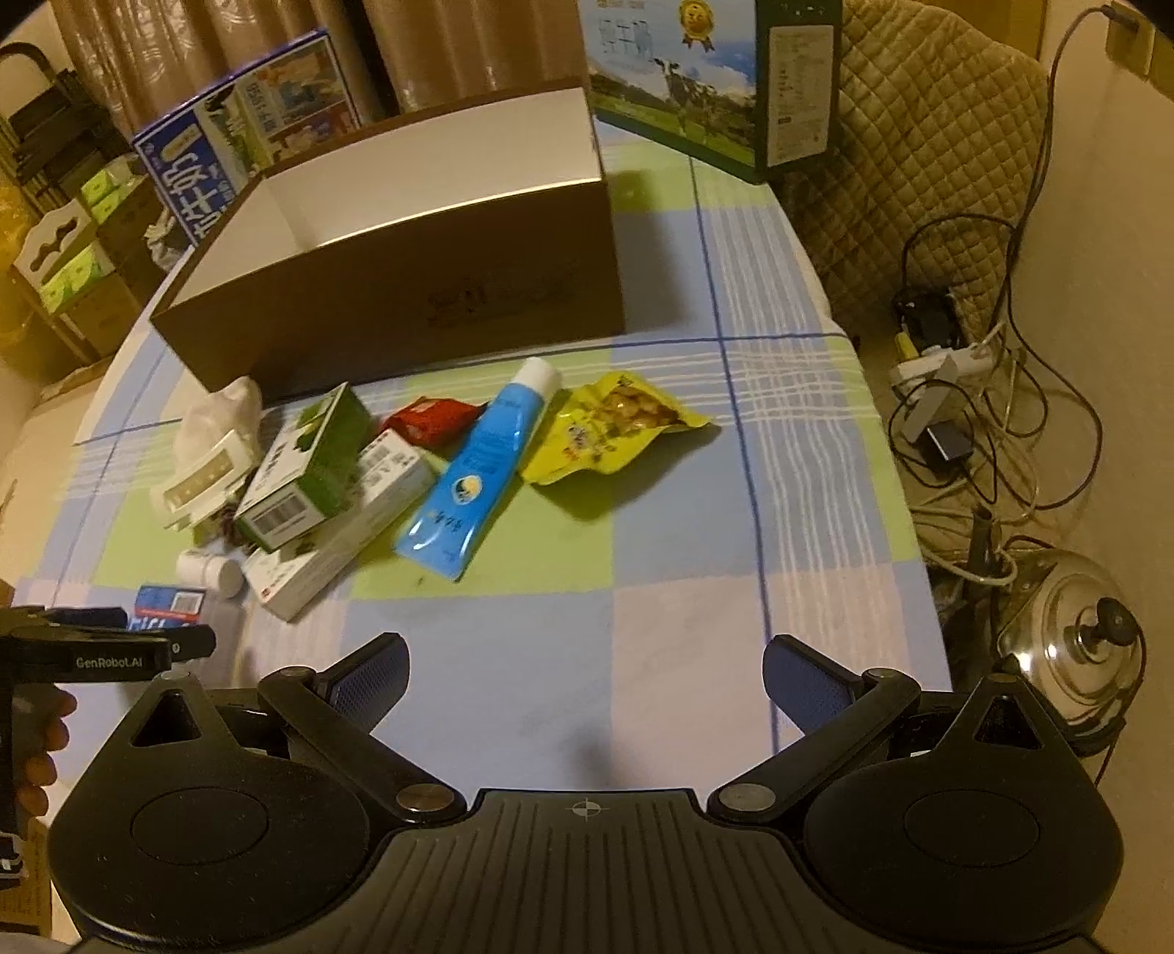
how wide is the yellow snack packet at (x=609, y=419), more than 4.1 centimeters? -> Yes.
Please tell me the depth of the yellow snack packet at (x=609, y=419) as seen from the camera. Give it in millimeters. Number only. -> 304
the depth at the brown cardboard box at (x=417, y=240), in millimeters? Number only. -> 281
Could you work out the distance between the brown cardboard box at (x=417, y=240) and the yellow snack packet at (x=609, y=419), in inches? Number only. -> 6.1
